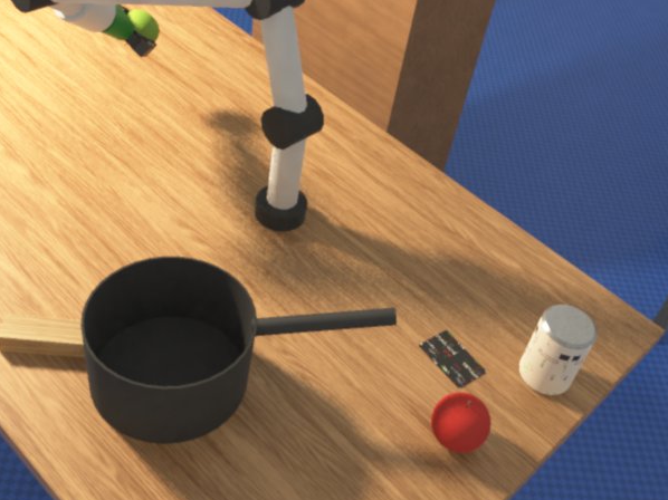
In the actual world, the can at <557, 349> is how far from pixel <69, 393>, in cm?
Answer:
Somewhere around 60.8 centimetres.
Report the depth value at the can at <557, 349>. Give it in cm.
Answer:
The camera is 107.6 centimetres from the can at <557, 349>.
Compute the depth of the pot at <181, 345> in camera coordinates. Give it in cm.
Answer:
It's 111.3 centimetres away.
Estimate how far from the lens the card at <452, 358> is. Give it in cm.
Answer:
Somewhere near 116.4 centimetres.
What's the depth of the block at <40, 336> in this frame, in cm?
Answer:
Its depth is about 106.4 centimetres.
